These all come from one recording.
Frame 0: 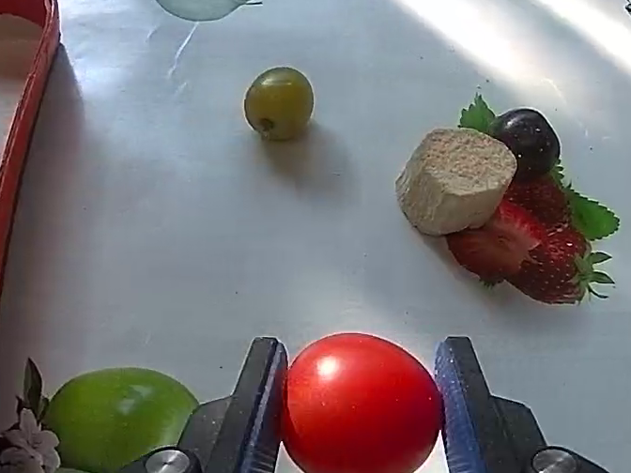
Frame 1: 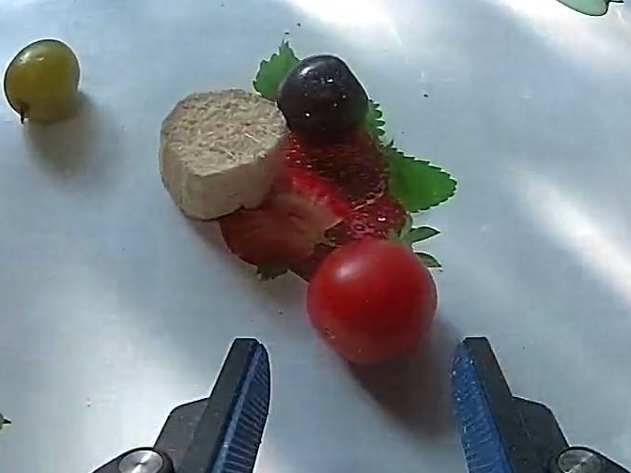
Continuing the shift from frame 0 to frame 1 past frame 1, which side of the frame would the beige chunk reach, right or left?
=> left
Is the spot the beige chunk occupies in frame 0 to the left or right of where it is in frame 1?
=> right
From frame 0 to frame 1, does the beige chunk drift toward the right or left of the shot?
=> left
